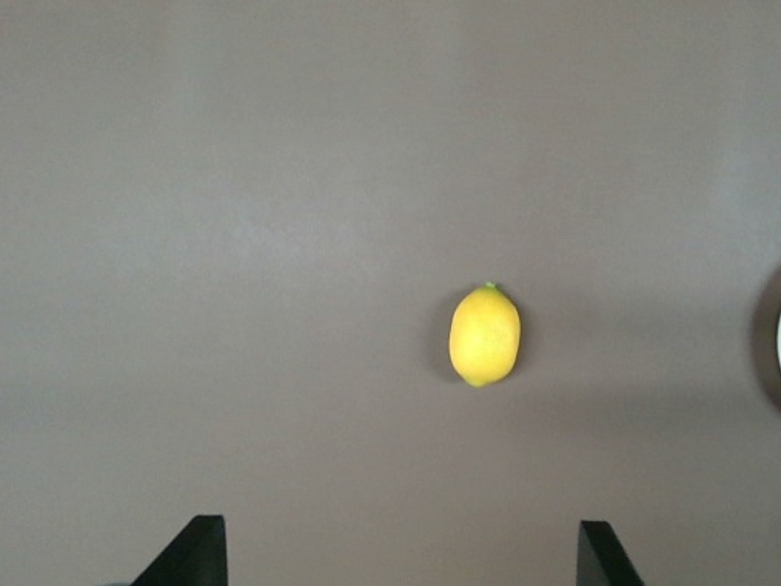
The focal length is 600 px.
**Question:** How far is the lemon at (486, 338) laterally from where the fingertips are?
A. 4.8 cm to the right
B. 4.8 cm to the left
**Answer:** A

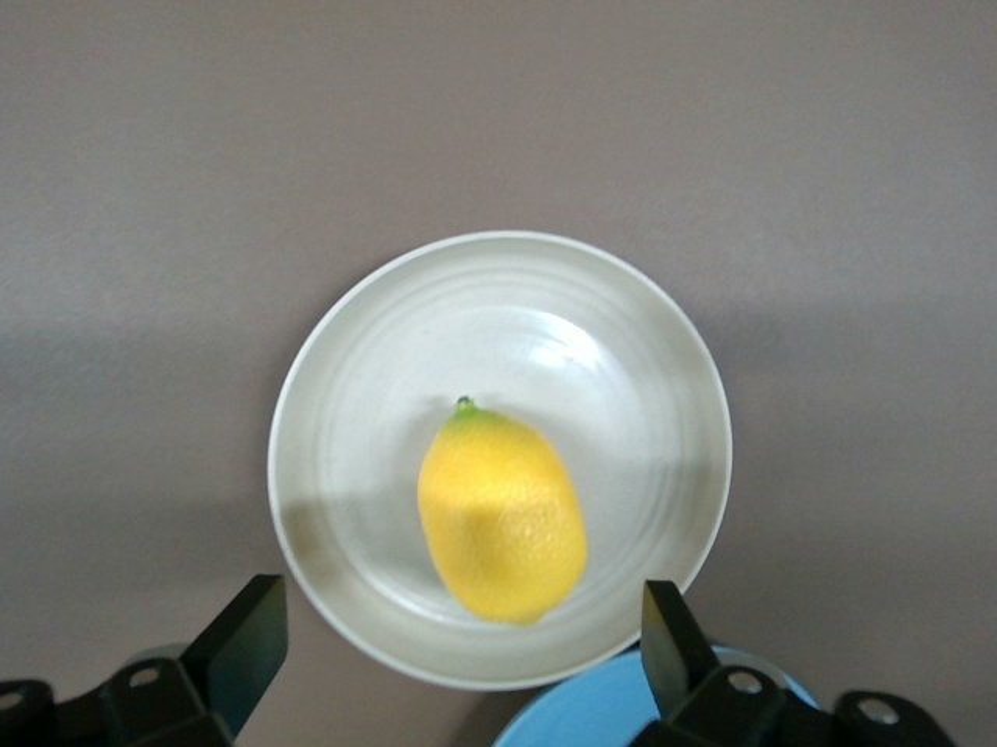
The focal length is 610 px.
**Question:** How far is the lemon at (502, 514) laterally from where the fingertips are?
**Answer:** 1.0 cm to the right

